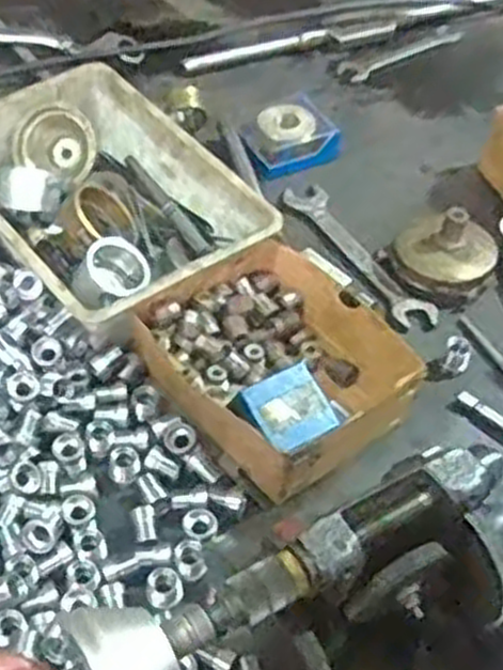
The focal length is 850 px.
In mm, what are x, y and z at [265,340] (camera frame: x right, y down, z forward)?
(8, 5, 621)

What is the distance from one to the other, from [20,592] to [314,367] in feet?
0.882

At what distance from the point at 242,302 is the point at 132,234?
0.353ft

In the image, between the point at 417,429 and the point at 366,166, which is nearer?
the point at 417,429

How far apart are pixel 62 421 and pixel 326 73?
497 millimetres

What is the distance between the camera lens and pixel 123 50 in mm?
861

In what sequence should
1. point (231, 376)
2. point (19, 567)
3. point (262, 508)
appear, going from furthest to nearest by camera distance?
1. point (231, 376)
2. point (262, 508)
3. point (19, 567)

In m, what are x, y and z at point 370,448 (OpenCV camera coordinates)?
(0.078, 0.078, 0.587)

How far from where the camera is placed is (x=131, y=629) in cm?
29.4

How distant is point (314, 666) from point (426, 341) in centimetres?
34.7

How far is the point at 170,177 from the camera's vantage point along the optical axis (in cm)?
70.3

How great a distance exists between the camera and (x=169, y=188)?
27.82 inches

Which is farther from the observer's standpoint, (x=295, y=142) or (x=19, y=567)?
(x=295, y=142)

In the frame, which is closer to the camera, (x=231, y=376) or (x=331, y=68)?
(x=231, y=376)

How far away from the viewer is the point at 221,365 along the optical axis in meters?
0.598

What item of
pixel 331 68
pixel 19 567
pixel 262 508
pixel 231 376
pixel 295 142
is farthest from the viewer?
pixel 331 68

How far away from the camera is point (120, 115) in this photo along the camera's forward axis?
72.6cm

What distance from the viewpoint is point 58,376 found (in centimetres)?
56.8

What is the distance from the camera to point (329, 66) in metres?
0.895

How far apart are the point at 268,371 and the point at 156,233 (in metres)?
0.153

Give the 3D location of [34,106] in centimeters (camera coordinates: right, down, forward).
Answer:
(-17.7, -18.4, 69.9)

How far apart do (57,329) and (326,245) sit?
251 millimetres

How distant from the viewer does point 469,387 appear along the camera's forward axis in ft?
2.069
